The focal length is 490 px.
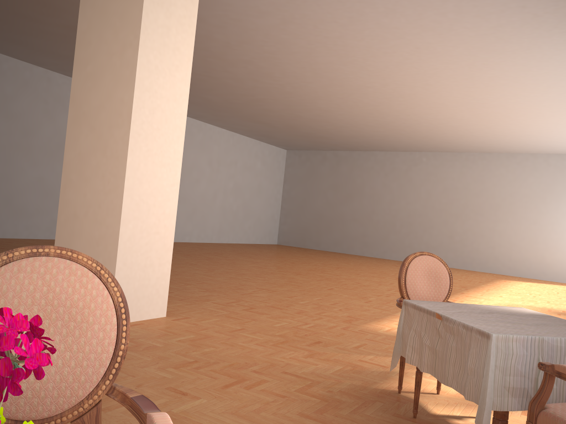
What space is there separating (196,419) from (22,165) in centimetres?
1056

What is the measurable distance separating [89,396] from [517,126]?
43.3ft

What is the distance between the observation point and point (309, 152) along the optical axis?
2010 centimetres

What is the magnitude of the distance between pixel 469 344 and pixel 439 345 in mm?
233

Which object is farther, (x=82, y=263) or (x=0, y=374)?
(x=82, y=263)

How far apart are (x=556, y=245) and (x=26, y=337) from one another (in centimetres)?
1732

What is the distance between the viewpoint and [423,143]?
16.0 m

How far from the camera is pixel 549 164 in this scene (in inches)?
610

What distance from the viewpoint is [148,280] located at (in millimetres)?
4509

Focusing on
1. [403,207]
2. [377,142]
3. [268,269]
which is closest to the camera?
[268,269]

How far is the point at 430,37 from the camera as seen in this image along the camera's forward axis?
7.36m

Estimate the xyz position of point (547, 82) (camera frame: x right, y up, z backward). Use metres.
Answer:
(4.76, 2.44, -8.82)

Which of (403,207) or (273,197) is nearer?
(403,207)

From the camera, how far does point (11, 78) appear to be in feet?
35.5

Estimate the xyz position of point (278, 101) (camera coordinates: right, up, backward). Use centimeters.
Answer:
(-10, 293, -1228)

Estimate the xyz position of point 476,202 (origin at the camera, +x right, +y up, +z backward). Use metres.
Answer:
(6.54, 0.53, -16.56)

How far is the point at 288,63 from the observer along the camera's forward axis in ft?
30.4

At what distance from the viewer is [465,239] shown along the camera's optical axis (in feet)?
54.7

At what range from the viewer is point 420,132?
14.3 metres

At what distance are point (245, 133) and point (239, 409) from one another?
15.5 metres

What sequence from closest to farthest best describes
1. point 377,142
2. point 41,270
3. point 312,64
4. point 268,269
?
point 41,270
point 312,64
point 268,269
point 377,142

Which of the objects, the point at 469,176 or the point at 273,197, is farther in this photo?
the point at 273,197

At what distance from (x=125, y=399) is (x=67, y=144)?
13.3ft
